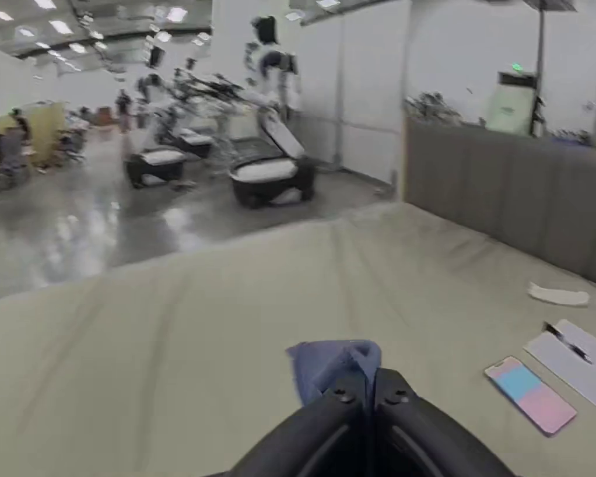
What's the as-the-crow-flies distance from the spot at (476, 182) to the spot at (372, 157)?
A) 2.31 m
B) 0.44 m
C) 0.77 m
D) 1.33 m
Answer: A
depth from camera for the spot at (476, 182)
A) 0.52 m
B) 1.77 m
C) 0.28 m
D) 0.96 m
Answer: D
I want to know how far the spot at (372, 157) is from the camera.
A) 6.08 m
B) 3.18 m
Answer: B
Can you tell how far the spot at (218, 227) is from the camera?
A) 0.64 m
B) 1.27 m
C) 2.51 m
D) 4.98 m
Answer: C
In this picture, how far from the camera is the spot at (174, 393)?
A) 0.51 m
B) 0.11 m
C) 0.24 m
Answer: A
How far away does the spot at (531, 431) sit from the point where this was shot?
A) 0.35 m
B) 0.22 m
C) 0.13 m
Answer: A
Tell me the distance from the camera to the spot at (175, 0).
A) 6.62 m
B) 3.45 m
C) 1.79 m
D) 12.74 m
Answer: A
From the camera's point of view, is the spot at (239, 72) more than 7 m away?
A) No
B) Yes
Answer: A
